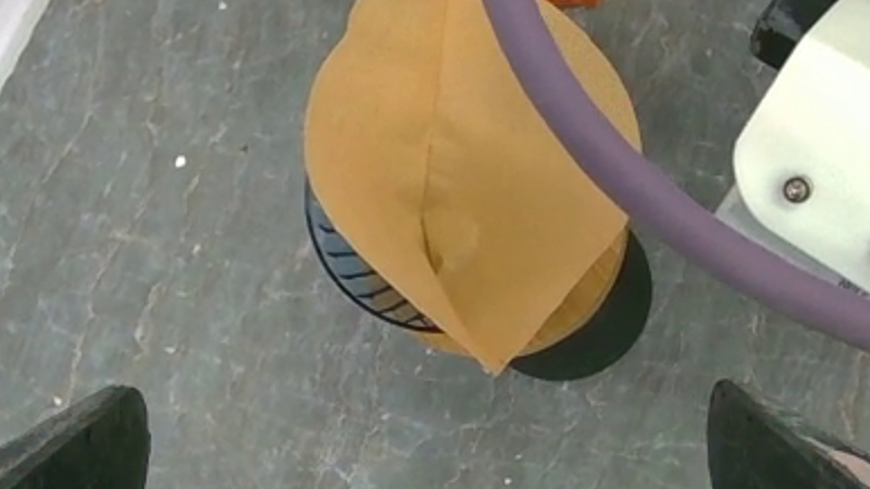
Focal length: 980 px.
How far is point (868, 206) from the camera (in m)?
0.177
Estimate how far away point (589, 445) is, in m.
0.474
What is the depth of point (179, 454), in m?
0.541
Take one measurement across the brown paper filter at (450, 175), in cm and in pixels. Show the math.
True size ≈ 10.1 cm
Endpoints: (352, 14), (545, 329)
Size in the image = √((545 − 352)² + (329 − 14)²) = 369 px
